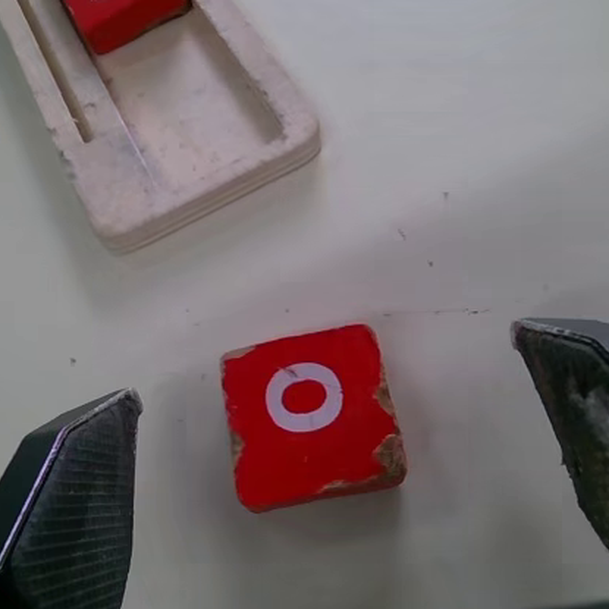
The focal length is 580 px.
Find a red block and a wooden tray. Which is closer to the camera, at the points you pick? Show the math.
Red block: at (307, 399), depth: about 10.7 cm
Wooden tray: at (173, 124), depth: about 14.5 cm
Comparison: 10.7 < 14.5
Closer: red block
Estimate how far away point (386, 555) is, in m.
0.11
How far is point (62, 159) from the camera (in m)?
0.14
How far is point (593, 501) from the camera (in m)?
0.08
